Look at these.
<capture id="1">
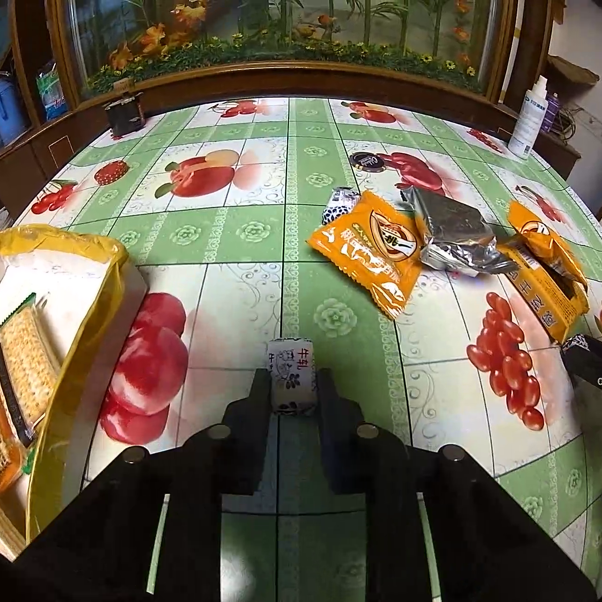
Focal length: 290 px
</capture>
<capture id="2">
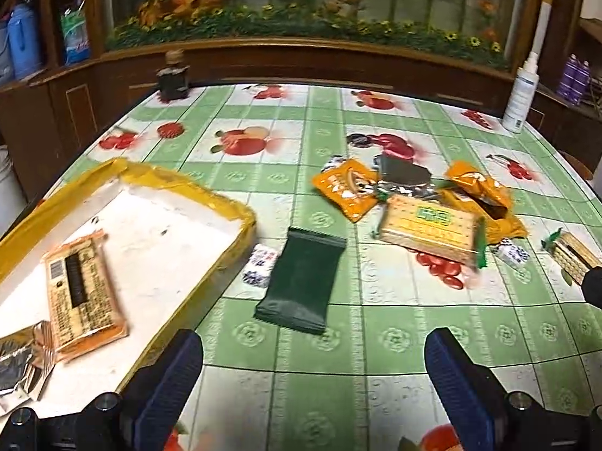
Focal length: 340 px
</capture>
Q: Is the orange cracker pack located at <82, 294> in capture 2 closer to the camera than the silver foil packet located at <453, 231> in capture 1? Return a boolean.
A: false
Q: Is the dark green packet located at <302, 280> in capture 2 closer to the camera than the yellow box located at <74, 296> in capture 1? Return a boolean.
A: false
